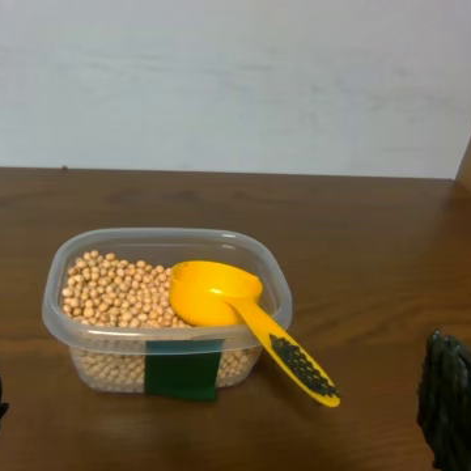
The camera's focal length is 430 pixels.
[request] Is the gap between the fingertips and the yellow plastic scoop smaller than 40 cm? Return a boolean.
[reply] true
